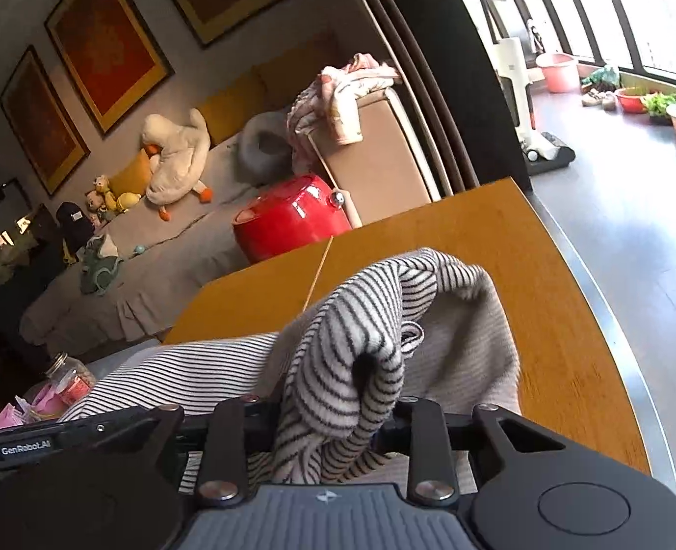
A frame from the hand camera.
greater camera distance (the point at (590, 355), the point at (448, 114)) = the point at (448, 114)
the point at (224, 59) z-depth = 1.55 meters
the point at (32, 162) observed depth = 2.07 meters
measured depth of the point at (571, 81) = 2.46 meters
nearer the camera, the point at (311, 120) or the point at (158, 282) = the point at (311, 120)
